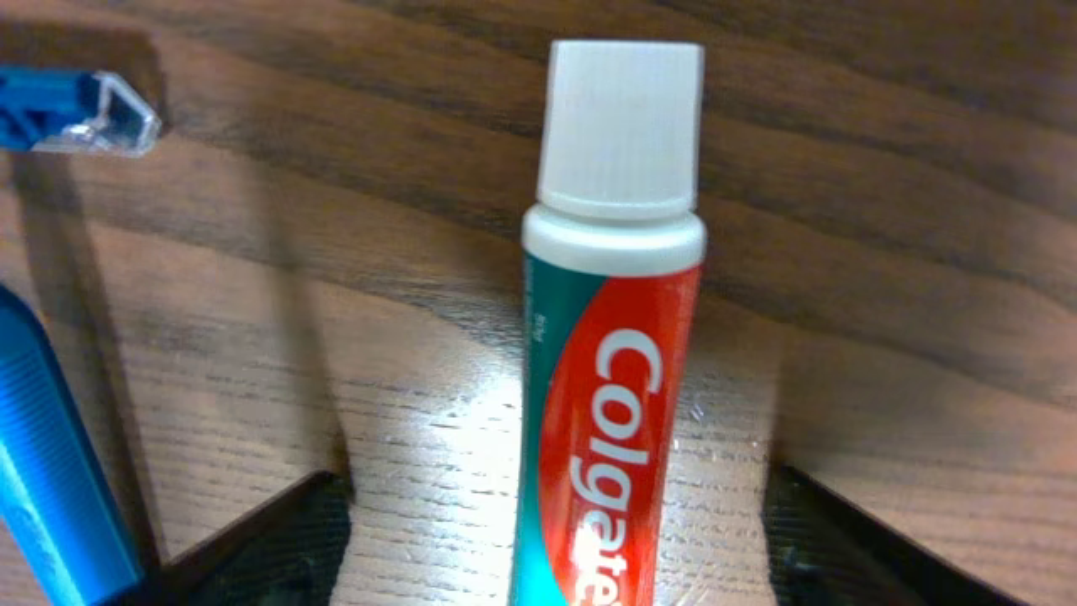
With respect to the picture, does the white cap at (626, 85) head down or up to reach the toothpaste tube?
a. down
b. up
a

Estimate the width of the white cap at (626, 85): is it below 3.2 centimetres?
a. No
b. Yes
b

